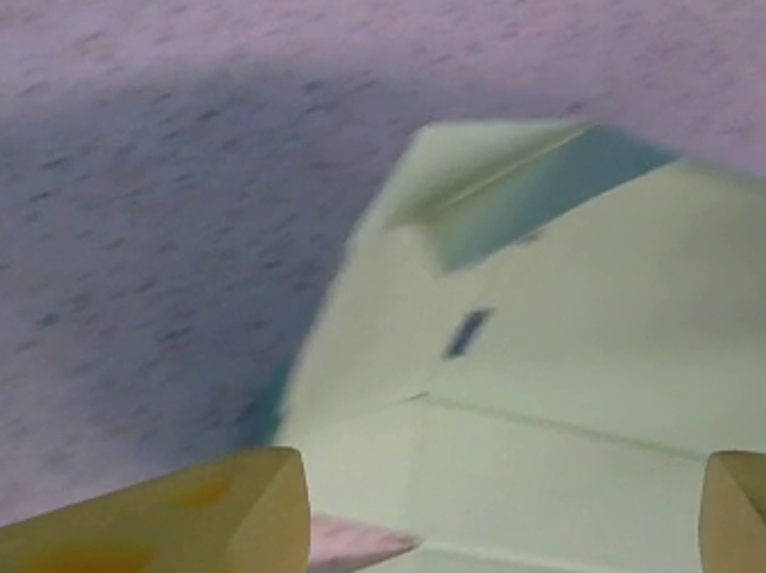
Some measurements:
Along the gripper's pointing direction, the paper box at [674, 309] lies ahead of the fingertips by 12.3 cm.
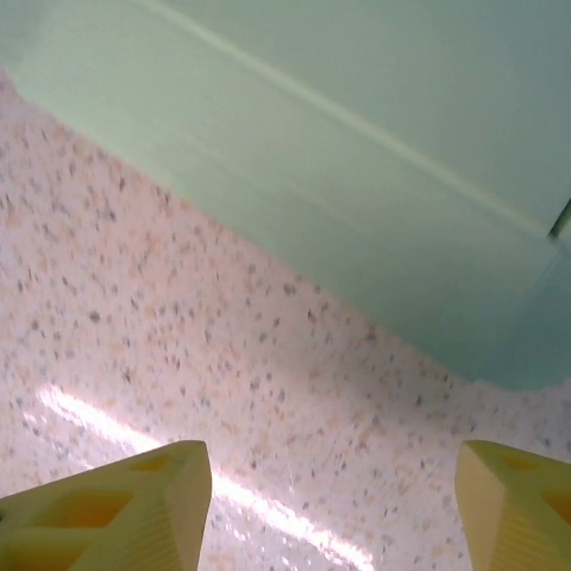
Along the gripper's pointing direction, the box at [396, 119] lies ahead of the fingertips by 5.4 cm.
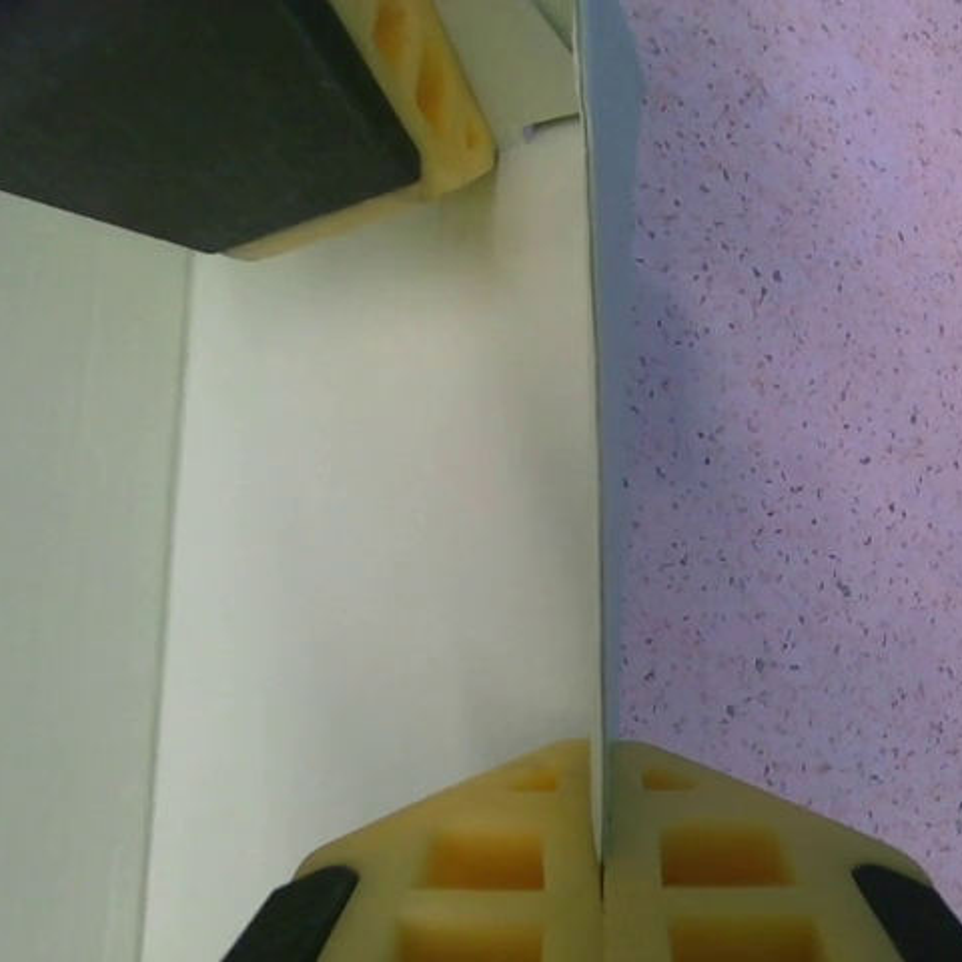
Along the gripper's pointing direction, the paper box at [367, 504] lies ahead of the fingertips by 5.3 cm.
